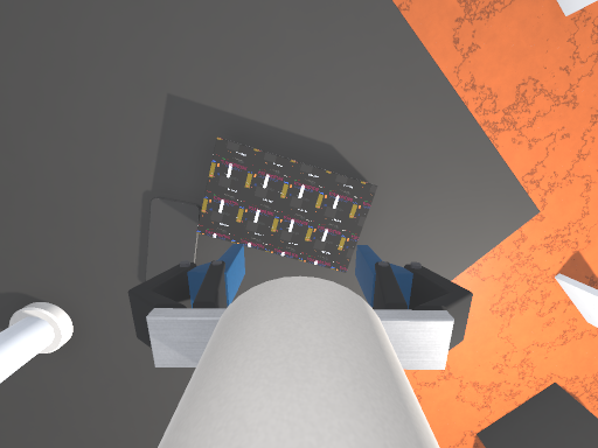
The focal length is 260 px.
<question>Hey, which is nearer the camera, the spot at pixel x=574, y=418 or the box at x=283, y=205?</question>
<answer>The box at x=283, y=205</answer>
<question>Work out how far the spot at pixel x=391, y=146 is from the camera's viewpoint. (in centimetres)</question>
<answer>Approx. 40.2 centimetres</answer>
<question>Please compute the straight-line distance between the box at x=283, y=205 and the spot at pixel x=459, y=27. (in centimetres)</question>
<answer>Approx. 127.7 centimetres</answer>
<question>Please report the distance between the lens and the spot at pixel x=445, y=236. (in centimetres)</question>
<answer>Approx. 44.0 centimetres</answer>
